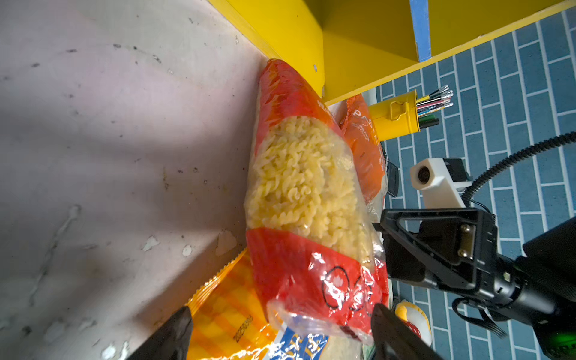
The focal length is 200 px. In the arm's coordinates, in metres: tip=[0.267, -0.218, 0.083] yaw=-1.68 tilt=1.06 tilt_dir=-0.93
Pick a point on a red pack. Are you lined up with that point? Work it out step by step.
Red pack: at (316, 254)
Where the gripper would land if lowered vertically: (207, 293)
Error right in the picture ≈ 0.019 m
Error up in the picture ≈ 0.024 m
Picture right, in the arm's axes = (cos(yaw), sin(yaw)) = (cos(-1.68), sin(-1.68)) = (-0.109, -0.994)
Picture up, in the arm's axes = (-sin(yaw), cos(yaw)) = (0.994, -0.109)
Move = error right · picture right + error up · picture up = 0.019 · (-0.109, -0.994) + 0.024 · (0.994, -0.109) = (0.022, -0.022) m
Target = tip + move = (0.267, -0.218) + (0.022, -0.022) = (0.289, -0.240) m
Length of the move = √(0.022² + (-0.022)²) = 0.031 m
Lined up (within 0.02 m)? 0.031 ≥ 0.02, so no
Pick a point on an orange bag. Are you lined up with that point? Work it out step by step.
Orange bag: at (357, 126)
Where the gripper would land if lowered vertically: (207, 293)
Error right in the picture ≈ 0.260 m
Error up in the picture ≈ 0.206 m
Picture right, in the arm's axes = (cos(yaw), sin(yaw)) = (cos(-1.68), sin(-1.68)) = (-0.109, -0.994)
Picture up, in the arm's axes = (-sin(yaw), cos(yaw)) = (0.994, -0.109)
Move = error right · picture right + error up · picture up = 0.260 · (-0.109, -0.994) + 0.206 · (0.994, -0.109) = (0.176, -0.281) m
Target = tip + move = (0.267, -0.218) + (0.176, -0.281) = (0.443, -0.499) m
Length of the move = √(0.176² + (-0.281)²) = 0.332 m
Lined up (within 0.02 m)? 0.332 ≥ 0.02, so no
